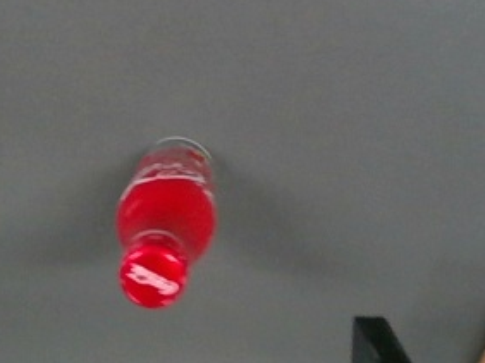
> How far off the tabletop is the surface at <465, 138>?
Its height is 0 millimetres.
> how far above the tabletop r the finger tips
The tips are 293 millimetres up.
